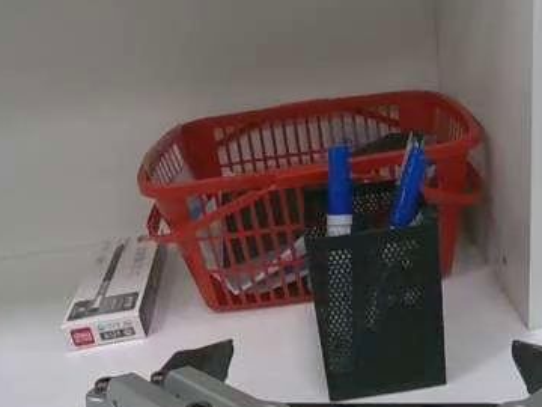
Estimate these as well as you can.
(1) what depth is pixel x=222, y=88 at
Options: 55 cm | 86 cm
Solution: 55 cm
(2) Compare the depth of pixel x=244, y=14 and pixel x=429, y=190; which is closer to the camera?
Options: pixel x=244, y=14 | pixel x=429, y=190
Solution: pixel x=429, y=190
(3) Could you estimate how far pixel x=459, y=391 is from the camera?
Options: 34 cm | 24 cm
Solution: 34 cm
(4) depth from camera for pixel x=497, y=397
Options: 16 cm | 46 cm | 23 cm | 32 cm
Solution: 32 cm
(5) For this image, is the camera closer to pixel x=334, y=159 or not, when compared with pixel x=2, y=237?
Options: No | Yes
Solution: Yes
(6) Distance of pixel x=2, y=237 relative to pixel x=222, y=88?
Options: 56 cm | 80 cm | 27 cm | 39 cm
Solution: 27 cm
